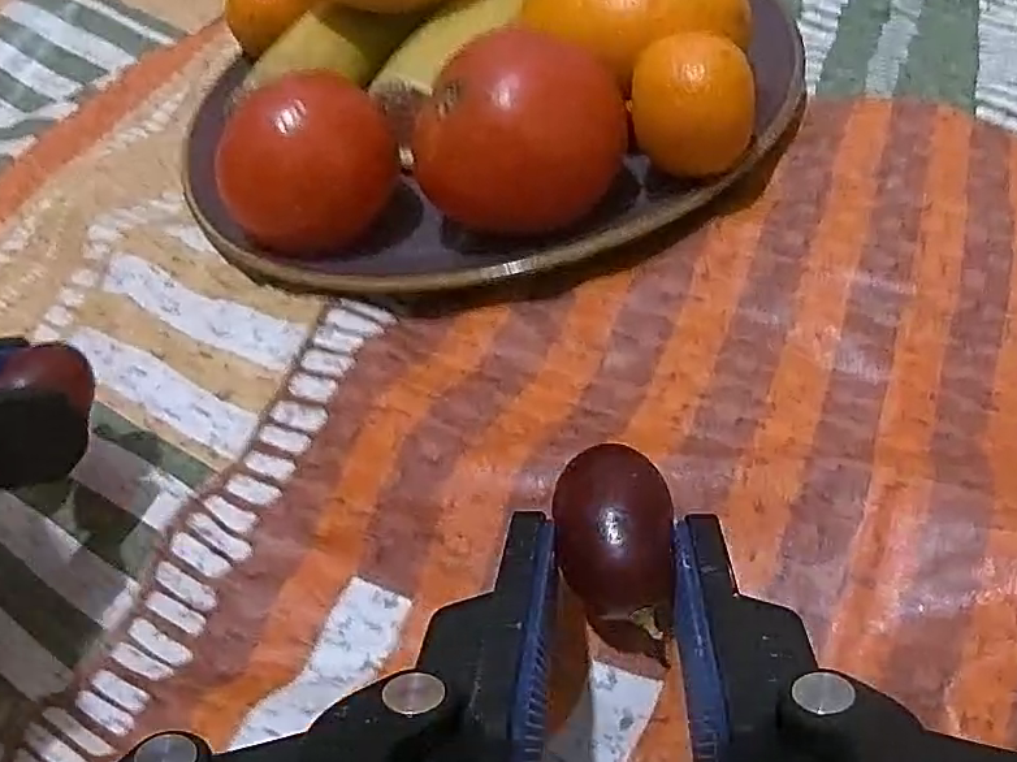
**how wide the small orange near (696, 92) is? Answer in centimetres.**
Approx. 2.8 cm.

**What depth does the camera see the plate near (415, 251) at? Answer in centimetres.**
Approx. 19.8 cm.

